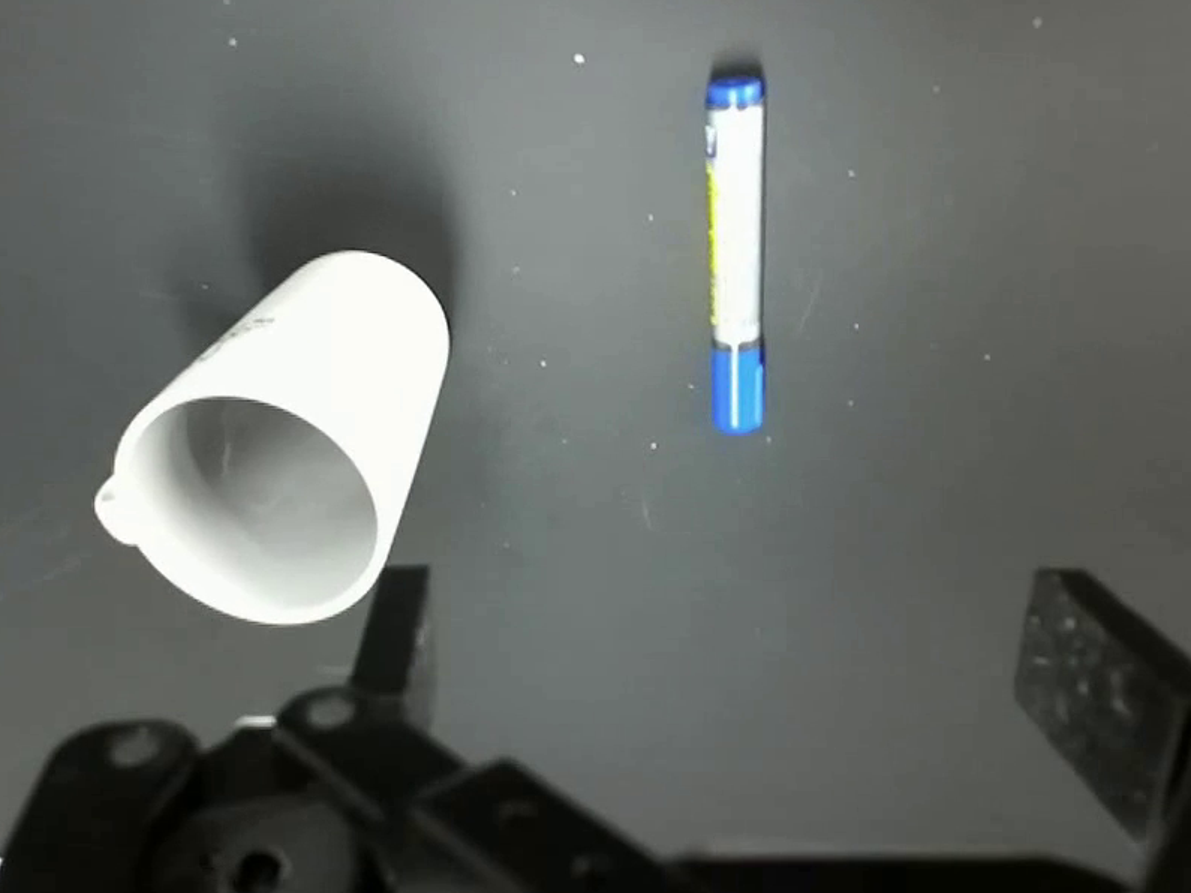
The mug is approximately 7.7 cm in width.
The longest visible dimension of the mug is 14.2 cm.
